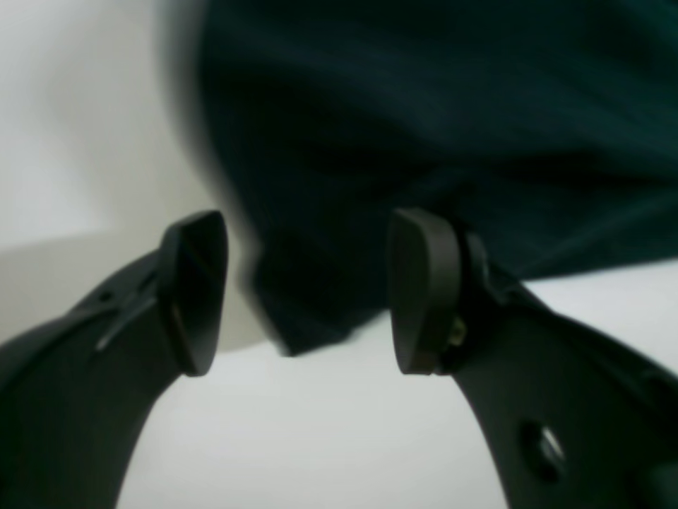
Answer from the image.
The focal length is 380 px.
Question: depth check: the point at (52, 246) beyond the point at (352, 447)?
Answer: no

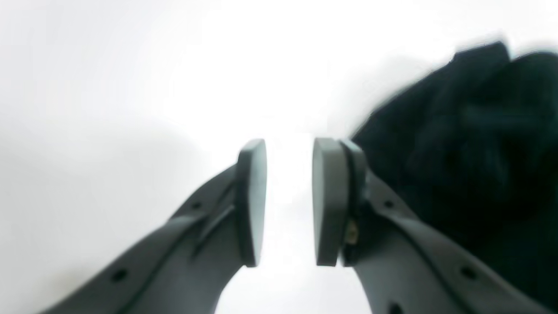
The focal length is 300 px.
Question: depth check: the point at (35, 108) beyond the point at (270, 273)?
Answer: yes

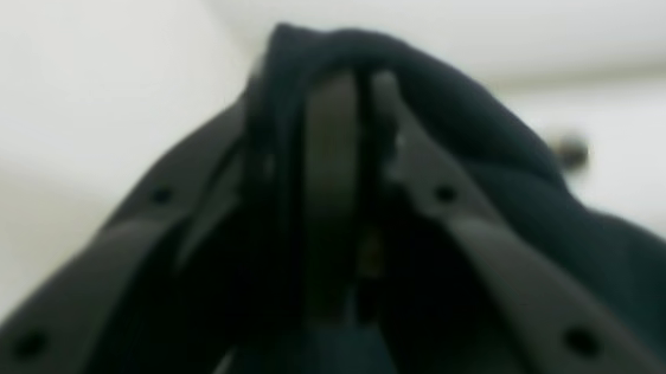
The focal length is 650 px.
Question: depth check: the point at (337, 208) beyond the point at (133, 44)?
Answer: no

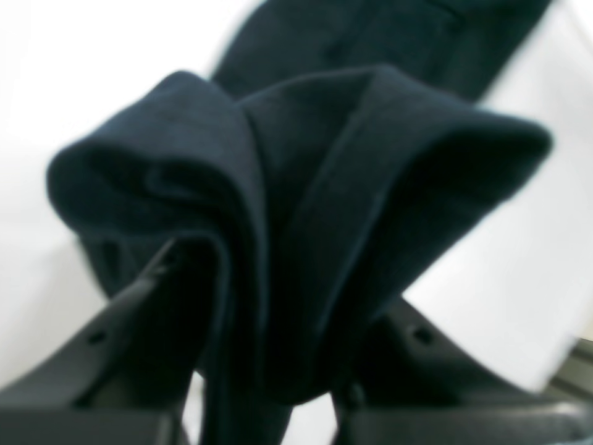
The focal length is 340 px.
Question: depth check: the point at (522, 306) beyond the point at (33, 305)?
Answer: yes

